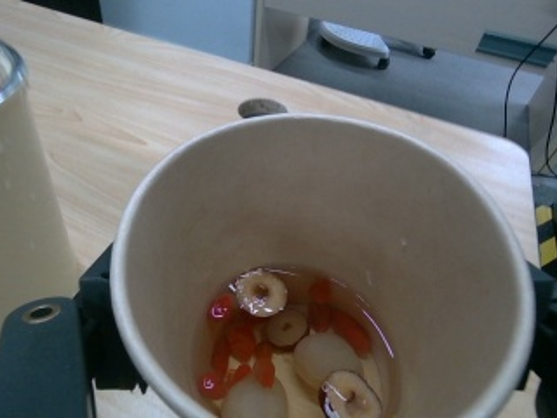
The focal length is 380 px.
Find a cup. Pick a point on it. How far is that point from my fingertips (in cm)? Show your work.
Where the fingertips would meet: pixel (293, 231), depth ≈ 11.2 cm
Cup: pixel (314, 199), depth ≈ 11.5 cm
Ahead = object depth - fingertip depth = 11.5 - 11.2 = 0.3 cm
Right of the fingertips ≈ 0.7 cm
Down from the fingertips ≈ -0.9 cm
Distance = √(ahead² + right² + down²) = √(0.3² + 0.7² + (-0.9)²) = 1.2 cm
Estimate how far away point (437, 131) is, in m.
0.375
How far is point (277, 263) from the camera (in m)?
0.142
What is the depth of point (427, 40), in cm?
127.3
